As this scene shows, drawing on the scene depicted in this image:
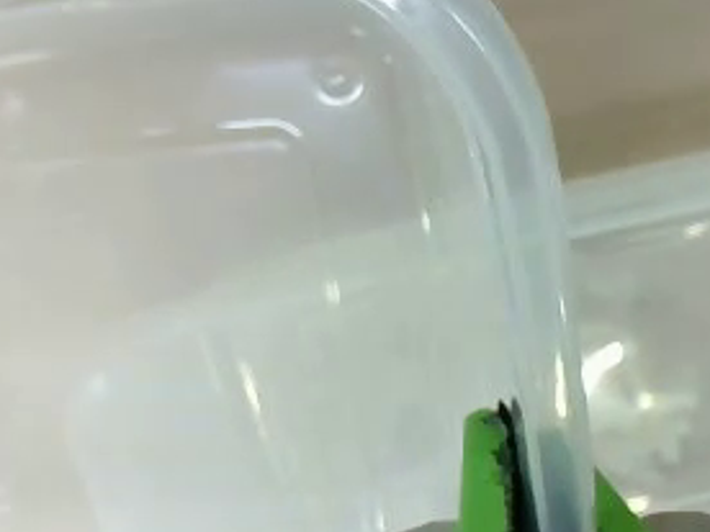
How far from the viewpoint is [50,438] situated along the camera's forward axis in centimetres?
31.8

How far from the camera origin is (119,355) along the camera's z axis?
0.992ft

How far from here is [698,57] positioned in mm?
297

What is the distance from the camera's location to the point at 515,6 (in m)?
0.300

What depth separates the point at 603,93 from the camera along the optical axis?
306mm

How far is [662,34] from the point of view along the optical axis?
0.296 meters

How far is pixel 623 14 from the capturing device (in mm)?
295
